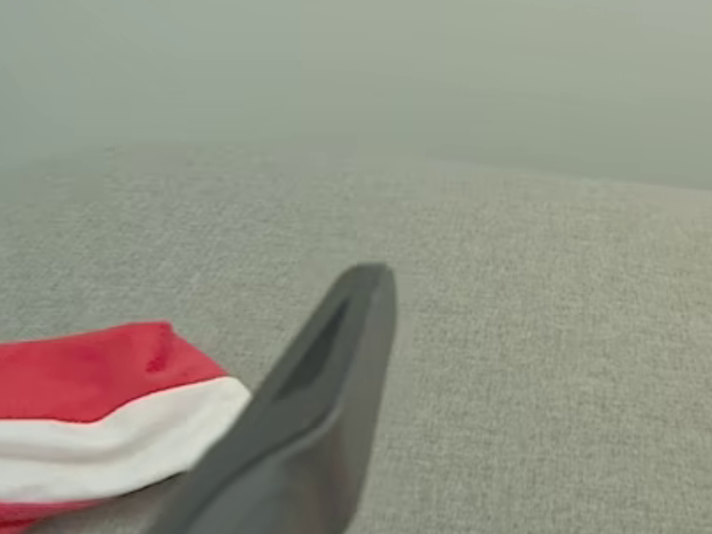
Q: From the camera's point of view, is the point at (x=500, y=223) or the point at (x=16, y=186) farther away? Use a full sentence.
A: Of the point at (x=16, y=186) and the point at (x=500, y=223), the more remote from the camera is the point at (x=16, y=186).
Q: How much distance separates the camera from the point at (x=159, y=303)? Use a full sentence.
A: In this image, the depth of the point at (x=159, y=303) is roughly 351 millimeters.
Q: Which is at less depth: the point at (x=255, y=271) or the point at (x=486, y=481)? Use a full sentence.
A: From the camera's viewpoint, the closer of the point at (x=255, y=271) and the point at (x=486, y=481) is the point at (x=486, y=481).
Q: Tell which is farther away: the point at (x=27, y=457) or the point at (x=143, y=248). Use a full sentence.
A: Comparing the point at (x=27, y=457) with the point at (x=143, y=248), the object at greater depth is the point at (x=143, y=248).
